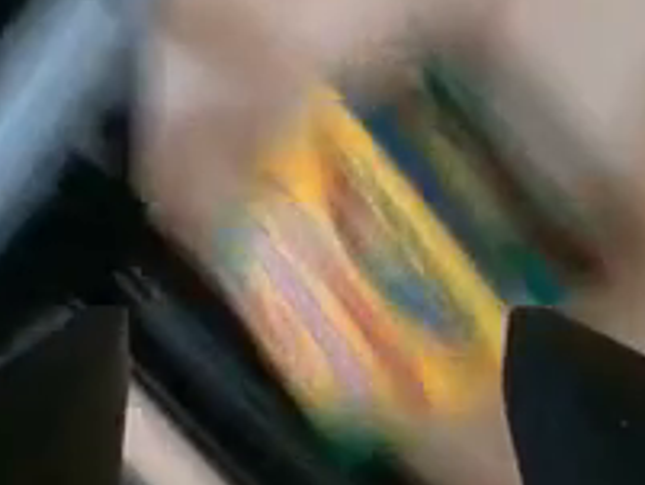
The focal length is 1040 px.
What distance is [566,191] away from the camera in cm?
23.4

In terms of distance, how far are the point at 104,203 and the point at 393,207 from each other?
16.4 cm

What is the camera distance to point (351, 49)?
0.260 m

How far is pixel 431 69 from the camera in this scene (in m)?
0.244

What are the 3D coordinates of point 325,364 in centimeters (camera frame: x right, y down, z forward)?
(0.0, 3.2, 28.5)

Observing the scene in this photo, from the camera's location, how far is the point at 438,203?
0.232 m

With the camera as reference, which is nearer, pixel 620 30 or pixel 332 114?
pixel 620 30

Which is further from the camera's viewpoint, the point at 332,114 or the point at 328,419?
the point at 328,419

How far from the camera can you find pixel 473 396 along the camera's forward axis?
25.1 centimetres

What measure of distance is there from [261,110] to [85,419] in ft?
0.720

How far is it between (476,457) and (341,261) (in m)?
0.084

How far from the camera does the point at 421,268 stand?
23.8cm

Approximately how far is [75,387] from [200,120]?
243 mm

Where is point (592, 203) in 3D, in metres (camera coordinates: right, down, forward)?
(0.057, -0.009, 0.231)

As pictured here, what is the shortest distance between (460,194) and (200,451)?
189mm

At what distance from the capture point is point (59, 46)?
0.309 metres

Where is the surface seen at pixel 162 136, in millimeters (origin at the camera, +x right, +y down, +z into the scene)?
(-54, -35, 343)

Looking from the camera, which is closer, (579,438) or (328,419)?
(579,438)

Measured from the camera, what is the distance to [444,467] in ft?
1.045

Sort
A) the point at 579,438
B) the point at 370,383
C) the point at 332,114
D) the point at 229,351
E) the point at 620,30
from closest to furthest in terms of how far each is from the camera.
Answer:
1. the point at 579,438
2. the point at 620,30
3. the point at 332,114
4. the point at 370,383
5. the point at 229,351

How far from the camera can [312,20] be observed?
0.264 metres

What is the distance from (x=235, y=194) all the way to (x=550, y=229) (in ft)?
0.390

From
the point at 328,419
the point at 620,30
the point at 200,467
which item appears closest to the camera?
the point at 620,30
